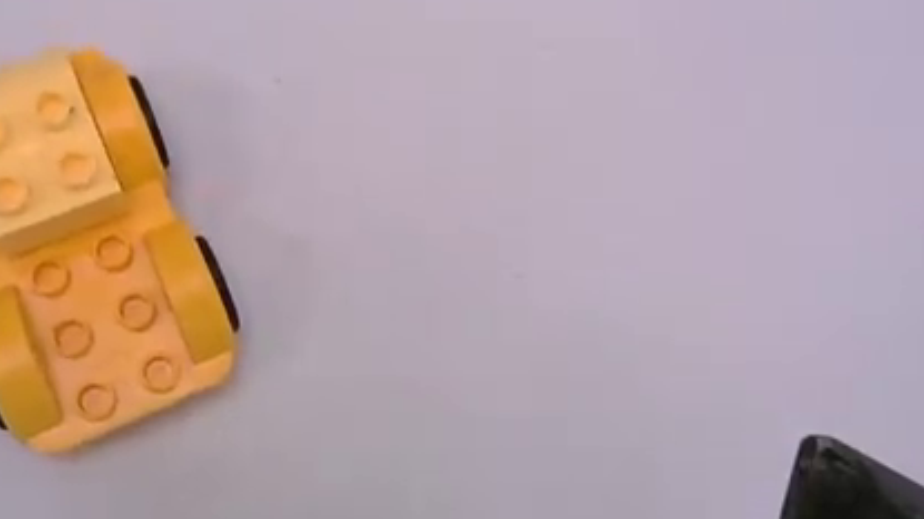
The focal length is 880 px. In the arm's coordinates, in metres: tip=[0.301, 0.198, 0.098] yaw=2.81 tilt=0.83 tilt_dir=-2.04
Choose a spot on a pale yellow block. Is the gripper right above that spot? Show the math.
Pale yellow block: pixel (32, 150)
Where the gripper would land: (287, 500)
Gap right in the picture ≈ -0.063 m
Gap up in the picture ≈ 0.076 m
Picture right, in the arm's axes = (cos(yaw), sin(yaw)) = (cos(2.81), sin(2.81)) = (-0.946, 0.326)
Picture up, in the arm's axes = (-sin(yaw), cos(yaw)) = (-0.326, -0.946)
Move = gap right · picture right + gap up · picture up = -0.063 · (-0.946, 0.326) + 0.076 · (-0.326, -0.946) = (0.035, -0.092) m
Target = tip + move = (0.301, 0.198) + (0.035, -0.092) = (0.336, 0.106) m
Length of the move = √(0.035² + (-0.092)²) = 0.098 m
Lined up (within 0.02 m)? 0.098 ≥ 0.02, so no
